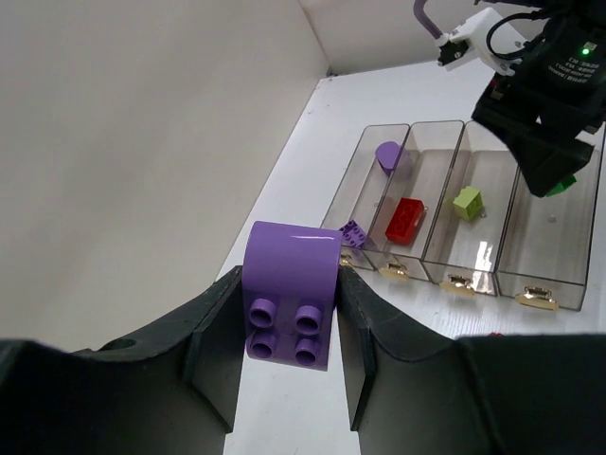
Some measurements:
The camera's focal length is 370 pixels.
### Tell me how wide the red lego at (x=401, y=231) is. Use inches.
1.4 inches.

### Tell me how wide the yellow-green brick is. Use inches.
1.6 inches.

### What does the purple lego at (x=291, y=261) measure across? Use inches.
1.2 inches.

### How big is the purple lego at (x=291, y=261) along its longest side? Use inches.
2.0 inches.

